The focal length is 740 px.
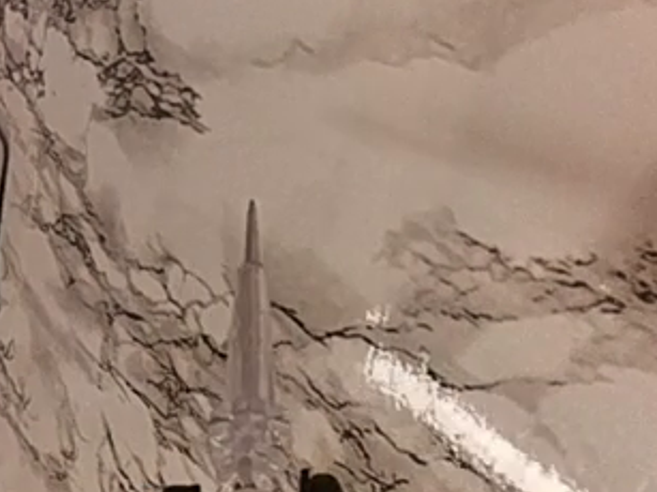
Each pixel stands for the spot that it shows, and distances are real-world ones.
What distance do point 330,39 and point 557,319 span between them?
79mm

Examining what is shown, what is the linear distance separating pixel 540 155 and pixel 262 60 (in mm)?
82

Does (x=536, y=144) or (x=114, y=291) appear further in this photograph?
(x=114, y=291)

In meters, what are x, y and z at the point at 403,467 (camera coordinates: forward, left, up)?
(0.159, -0.017, -0.049)

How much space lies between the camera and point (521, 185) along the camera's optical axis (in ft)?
0.427

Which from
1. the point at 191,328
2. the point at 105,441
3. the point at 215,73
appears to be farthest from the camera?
the point at 105,441

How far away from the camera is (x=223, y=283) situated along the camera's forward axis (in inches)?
7.94

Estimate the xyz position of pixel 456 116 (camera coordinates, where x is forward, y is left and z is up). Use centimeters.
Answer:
(13.9, -2.5, 2.4)

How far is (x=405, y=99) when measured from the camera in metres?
0.147

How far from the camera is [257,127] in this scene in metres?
0.183

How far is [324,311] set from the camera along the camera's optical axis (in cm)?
17.3

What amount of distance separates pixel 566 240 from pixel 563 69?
0.029 m

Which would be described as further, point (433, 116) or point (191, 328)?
point (191, 328)

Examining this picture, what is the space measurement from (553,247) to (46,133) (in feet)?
0.752

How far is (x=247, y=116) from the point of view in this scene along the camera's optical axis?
0.612 feet

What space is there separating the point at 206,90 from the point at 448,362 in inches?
4.02

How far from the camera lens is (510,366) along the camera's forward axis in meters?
0.136

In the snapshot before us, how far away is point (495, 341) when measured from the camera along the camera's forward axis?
13.9 centimetres

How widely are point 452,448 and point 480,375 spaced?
0.059 feet

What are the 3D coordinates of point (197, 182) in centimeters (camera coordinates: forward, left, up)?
(20.7, 3.7, 1.8)

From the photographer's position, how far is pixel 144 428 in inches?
9.74

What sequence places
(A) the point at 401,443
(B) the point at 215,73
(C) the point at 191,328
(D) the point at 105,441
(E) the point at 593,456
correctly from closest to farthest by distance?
(E) the point at 593,456 → (A) the point at 401,443 → (B) the point at 215,73 → (C) the point at 191,328 → (D) the point at 105,441

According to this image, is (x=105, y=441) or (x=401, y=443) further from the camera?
(x=105, y=441)
